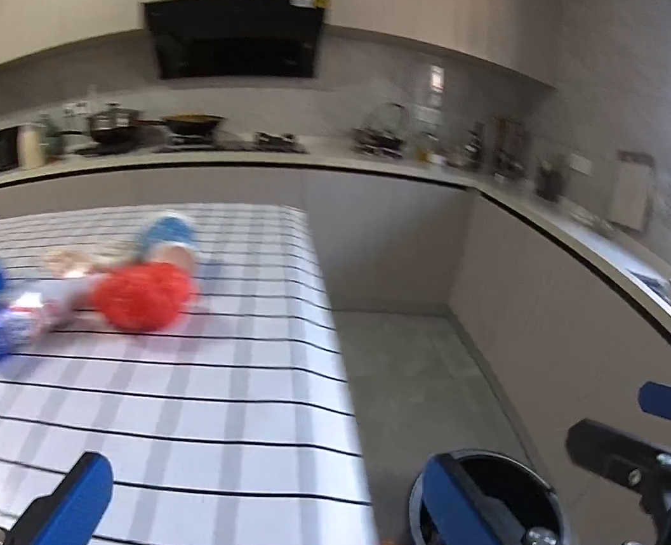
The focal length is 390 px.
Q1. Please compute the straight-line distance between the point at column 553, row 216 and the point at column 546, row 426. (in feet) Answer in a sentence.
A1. The point at column 553, row 216 and the point at column 546, row 426 are 2.6 ft apart.

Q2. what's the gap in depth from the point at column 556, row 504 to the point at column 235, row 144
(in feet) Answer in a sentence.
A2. The depth offset of the point at column 235, row 144 relative to the point at column 556, row 504 is 4.5 ft.

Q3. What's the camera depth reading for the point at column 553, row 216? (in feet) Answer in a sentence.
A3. The distance between the lens and the point at column 553, row 216 is 4.6 ft.

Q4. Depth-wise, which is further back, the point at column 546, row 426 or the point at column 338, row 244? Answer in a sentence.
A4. Of the point at column 546, row 426 and the point at column 338, row 244, the more distant from the viewpoint is the point at column 338, row 244.

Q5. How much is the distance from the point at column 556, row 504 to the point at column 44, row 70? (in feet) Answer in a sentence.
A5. The distance of the point at column 556, row 504 from the point at column 44, row 70 is about 9.1 ft.

